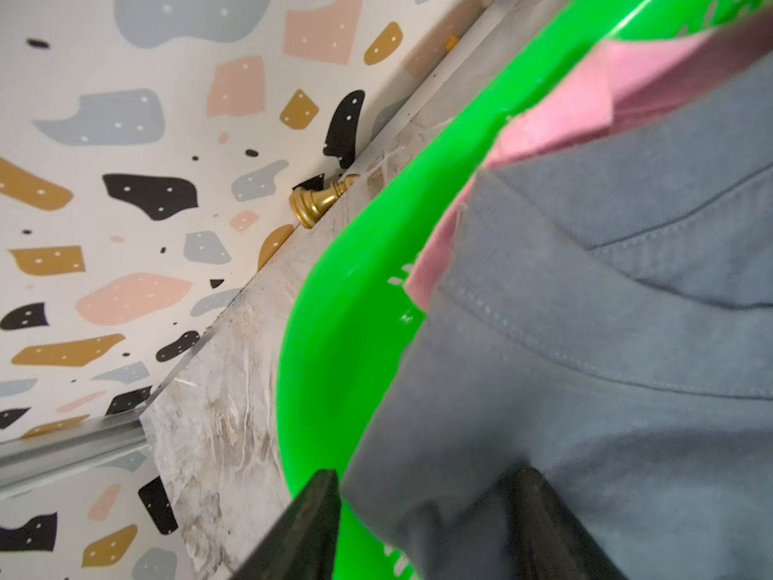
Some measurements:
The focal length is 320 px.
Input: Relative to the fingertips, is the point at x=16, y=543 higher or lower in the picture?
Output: The point at x=16, y=543 is lower in the picture.
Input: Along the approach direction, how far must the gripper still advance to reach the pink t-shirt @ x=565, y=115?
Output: Estimated 0.031 metres.
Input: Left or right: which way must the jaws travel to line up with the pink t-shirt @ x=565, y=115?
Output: Confirmed: right.
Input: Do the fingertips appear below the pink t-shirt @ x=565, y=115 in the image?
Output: Yes.
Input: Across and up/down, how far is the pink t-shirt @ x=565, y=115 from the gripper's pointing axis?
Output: It's 0.034 metres right and 0.090 metres up in the gripper's frame.
